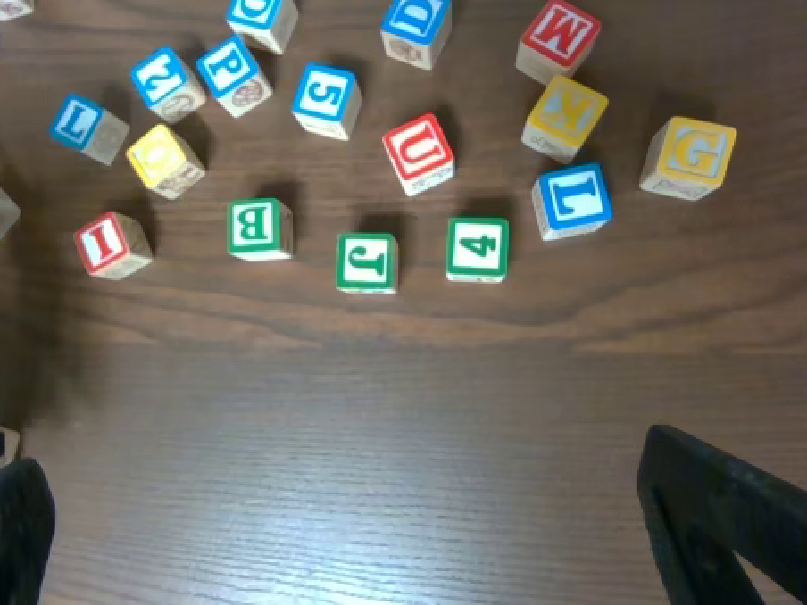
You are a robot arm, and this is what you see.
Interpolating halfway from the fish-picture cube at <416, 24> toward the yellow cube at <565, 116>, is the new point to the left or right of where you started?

Right.

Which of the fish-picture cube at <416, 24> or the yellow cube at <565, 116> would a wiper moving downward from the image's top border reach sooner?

The fish-picture cube.

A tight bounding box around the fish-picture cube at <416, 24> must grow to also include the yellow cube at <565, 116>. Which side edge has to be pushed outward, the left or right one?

Right.

